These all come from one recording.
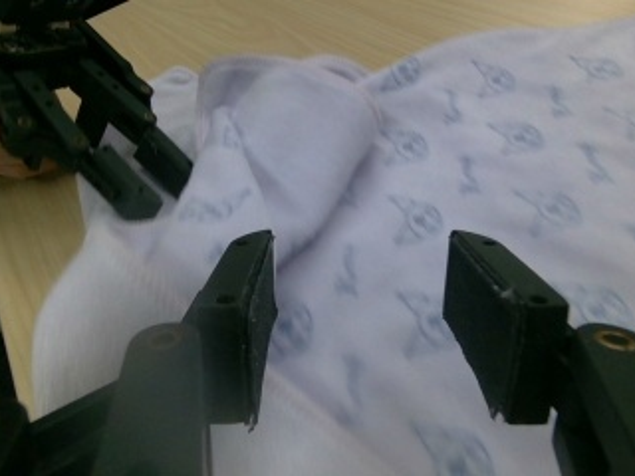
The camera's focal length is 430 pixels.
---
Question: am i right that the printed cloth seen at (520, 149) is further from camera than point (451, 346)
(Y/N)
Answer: Y

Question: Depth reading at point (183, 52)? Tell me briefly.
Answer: The camera is 14.6 in from point (183, 52).

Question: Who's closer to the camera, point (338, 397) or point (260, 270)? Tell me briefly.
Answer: Point (260, 270) sits closer.

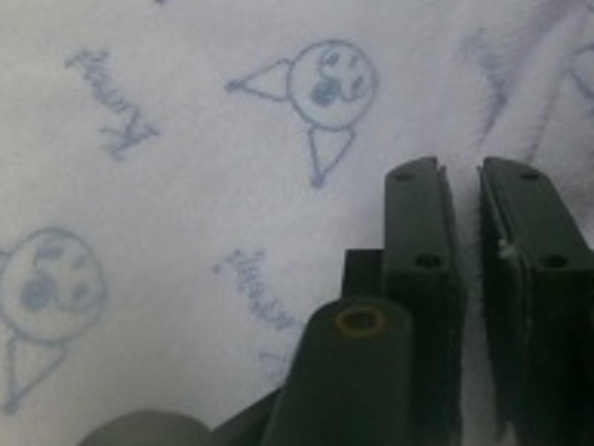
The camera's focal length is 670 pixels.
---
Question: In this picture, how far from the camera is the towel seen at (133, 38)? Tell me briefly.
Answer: It's roughly 5.4 in from the lens.

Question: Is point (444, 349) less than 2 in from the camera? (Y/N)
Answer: N

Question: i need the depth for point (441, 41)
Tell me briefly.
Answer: I'd estimate 4.5 in.

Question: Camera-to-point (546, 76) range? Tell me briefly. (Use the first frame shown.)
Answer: It's roughly 10.0 in from the lens.

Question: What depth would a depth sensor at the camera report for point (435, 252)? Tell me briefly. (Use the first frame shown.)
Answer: That's 7.6 in.

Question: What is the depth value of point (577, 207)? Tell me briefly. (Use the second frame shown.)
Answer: I'd estimate 3.7 in.

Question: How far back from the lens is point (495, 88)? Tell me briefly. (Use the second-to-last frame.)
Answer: About 10.1 in.

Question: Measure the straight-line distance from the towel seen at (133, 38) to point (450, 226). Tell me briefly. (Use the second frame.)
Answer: Best guess: 3.3 in.

